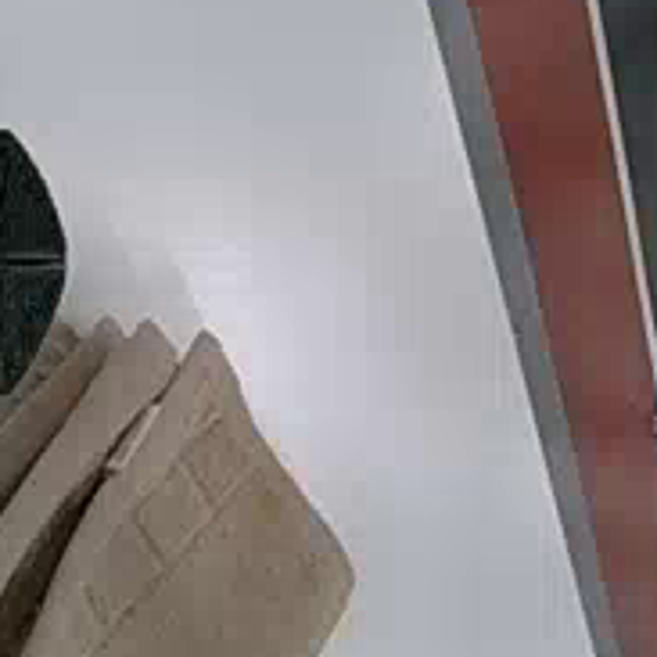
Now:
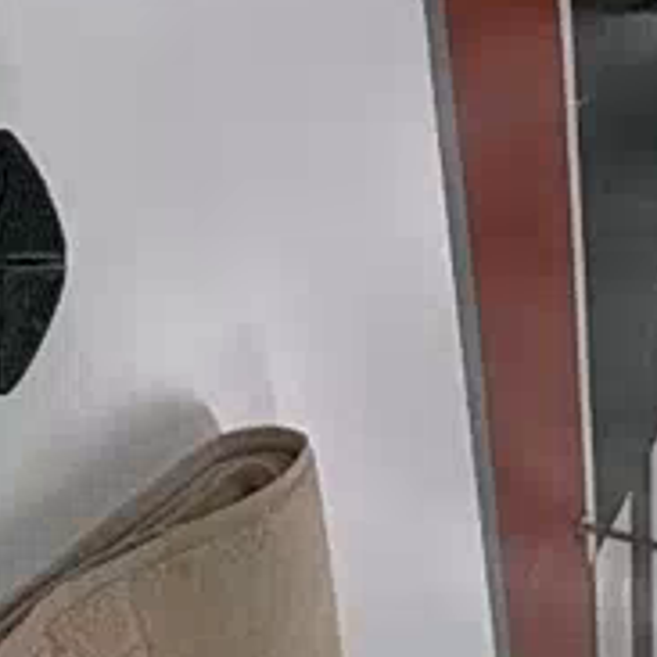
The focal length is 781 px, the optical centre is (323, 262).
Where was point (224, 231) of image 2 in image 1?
[185, 18]
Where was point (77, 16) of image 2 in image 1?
out of view
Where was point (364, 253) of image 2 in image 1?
[343, 55]
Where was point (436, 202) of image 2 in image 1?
[416, 12]
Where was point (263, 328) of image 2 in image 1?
[243, 121]
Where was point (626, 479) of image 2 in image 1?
out of view
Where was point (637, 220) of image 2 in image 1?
out of view
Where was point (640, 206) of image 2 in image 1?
out of view
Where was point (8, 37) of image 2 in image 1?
out of view
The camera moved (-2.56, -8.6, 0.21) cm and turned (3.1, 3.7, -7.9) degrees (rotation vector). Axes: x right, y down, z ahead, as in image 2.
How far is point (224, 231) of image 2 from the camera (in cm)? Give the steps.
Same point in image 1: (185, 18)
Lens distortion: small
Corrected for the turn = (185, 18) rotated by (-3.1, -3.7, 7.9) degrees = (167, 41)
Shift in y = 41 − 231 = -190 px
Pixels from centre = 41 − 262 = -221 px
Depth = (focal length × move down − pixels from centre × move ahead) / shift = (781 × (-8.6) − (-221) × 0.21) / (-190) = (-6716.6 − (-46.41)) / (-190) = -6670.19 / (-190) = 35.1 cm
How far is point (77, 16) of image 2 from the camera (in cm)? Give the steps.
Same point in image 1: out of view, so can't triangulate
Depth by eye ≈ 27.8 cm
